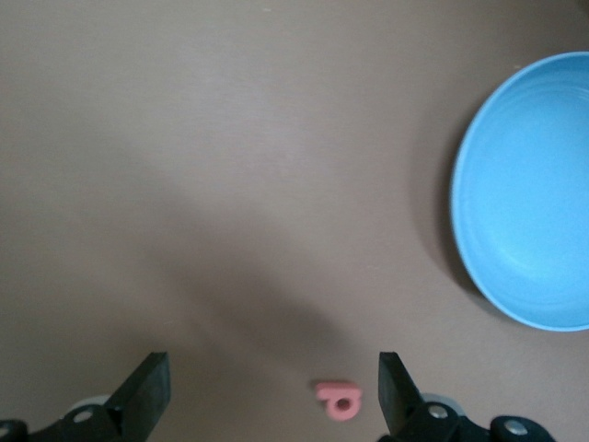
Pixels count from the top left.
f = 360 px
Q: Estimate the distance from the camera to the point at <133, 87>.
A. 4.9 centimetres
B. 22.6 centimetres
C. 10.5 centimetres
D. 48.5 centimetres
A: B.
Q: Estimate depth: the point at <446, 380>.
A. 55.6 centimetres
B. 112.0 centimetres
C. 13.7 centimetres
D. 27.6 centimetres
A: D.
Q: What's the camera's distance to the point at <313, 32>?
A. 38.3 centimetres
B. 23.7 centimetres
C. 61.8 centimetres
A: B.
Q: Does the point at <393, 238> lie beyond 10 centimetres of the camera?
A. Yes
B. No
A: A.
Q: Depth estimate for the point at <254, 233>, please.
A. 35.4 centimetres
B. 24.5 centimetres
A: B.
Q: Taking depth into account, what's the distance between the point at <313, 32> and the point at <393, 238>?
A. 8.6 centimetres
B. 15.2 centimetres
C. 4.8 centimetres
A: B.
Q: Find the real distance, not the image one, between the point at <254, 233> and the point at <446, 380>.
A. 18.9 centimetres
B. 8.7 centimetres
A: A.
